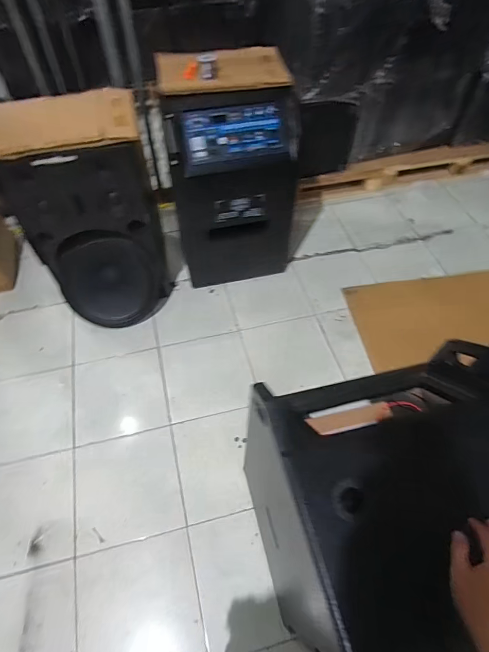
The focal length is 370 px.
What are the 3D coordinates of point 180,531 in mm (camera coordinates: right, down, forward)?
(-234, 747, 1302)

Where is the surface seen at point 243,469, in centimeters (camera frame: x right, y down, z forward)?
(-0.4, 55.7, 140.1)

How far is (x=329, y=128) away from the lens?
6.860 ft

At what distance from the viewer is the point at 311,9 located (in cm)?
169.5

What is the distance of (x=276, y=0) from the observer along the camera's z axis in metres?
1.836

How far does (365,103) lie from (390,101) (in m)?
0.161

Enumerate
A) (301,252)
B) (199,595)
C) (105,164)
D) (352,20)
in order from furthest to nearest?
1. (301,252)
2. (352,20)
3. (105,164)
4. (199,595)

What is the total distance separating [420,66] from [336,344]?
1541 mm

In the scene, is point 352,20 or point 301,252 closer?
point 352,20

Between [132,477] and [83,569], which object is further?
[132,477]

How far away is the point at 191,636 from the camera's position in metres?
1.142

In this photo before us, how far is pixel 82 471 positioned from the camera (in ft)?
4.702

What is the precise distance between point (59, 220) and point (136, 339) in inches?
24.01

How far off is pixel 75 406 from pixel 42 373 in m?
0.248

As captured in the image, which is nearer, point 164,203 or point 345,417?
point 345,417

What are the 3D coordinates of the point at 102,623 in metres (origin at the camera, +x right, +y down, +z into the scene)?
(-0.463, 0.972, 1.145)

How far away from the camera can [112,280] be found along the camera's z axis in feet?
5.800

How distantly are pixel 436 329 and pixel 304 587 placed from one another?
1286 mm

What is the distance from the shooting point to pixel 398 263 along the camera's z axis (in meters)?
2.192

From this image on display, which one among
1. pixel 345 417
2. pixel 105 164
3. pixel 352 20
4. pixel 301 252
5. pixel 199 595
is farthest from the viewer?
pixel 301 252

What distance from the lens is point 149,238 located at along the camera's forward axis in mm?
1634

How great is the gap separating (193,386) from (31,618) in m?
1.026

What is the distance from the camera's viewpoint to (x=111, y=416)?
1.673 metres
